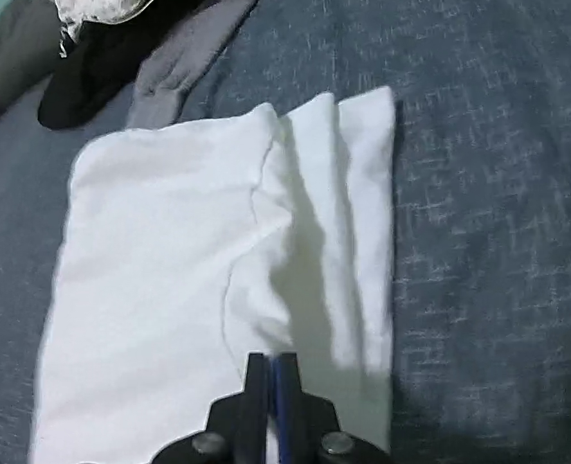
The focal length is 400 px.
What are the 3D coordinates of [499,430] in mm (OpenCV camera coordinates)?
(74, 66, 108)

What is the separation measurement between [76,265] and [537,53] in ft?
0.982

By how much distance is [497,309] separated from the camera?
128mm

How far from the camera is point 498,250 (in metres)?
0.138

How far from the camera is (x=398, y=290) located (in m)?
0.153

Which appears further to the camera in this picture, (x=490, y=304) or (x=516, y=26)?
(x=516, y=26)

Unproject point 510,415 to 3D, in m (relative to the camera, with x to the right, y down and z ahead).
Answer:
(0.078, 0.060, 0.108)

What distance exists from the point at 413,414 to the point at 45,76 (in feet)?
3.131

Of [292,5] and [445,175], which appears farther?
[292,5]

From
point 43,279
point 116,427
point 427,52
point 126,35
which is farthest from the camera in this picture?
point 126,35

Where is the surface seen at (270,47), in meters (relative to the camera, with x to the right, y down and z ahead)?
(-0.011, -0.148, 0.293)

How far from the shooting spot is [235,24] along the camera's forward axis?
0.340 m

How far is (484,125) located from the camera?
16.5 centimetres

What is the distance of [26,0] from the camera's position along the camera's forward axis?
70.8cm

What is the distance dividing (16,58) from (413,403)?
1010 mm

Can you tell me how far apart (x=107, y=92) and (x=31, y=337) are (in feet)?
0.944

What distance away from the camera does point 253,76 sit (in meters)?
0.281

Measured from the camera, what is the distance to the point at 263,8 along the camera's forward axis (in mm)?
345

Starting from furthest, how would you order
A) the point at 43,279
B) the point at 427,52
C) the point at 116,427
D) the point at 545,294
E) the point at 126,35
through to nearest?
the point at 126,35 → the point at 43,279 → the point at 427,52 → the point at 116,427 → the point at 545,294

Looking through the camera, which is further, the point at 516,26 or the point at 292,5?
the point at 292,5

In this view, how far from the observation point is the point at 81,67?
401 millimetres

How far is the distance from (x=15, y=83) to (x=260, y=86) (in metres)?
0.851

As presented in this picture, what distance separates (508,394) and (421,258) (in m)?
0.065
